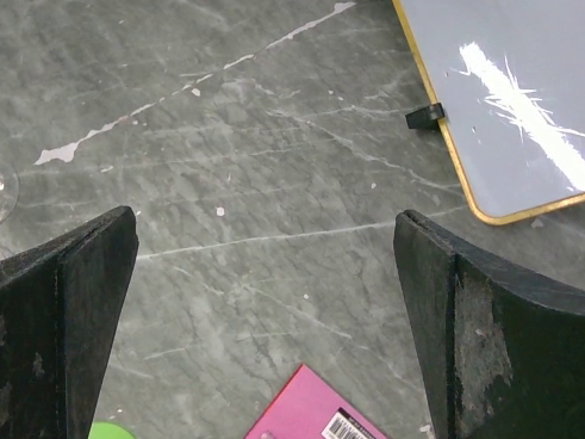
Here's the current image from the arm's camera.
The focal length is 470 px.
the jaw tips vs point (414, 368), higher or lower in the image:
Higher
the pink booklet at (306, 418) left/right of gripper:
Right
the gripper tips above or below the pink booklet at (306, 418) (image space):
Above
